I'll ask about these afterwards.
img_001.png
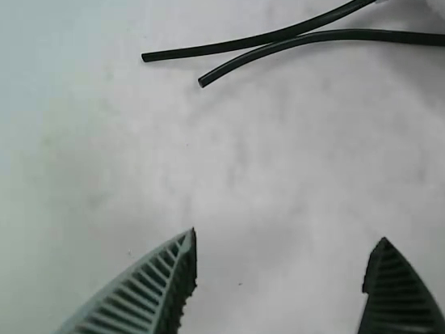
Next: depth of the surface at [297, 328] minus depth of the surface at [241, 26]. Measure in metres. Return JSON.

{"answer_m": -0.050}

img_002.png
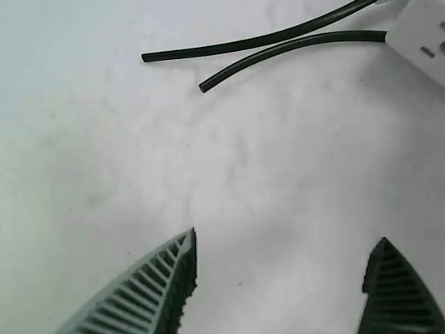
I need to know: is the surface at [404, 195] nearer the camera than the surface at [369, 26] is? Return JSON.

{"answer": true}

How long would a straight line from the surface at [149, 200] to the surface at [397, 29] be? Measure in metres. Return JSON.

{"answer_m": 0.143}

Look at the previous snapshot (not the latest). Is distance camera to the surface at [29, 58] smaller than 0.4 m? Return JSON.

{"answer": true}

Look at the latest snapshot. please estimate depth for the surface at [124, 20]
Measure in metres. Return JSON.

{"answer_m": 0.224}

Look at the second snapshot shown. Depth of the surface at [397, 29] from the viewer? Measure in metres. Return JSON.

{"answer_m": 0.172}

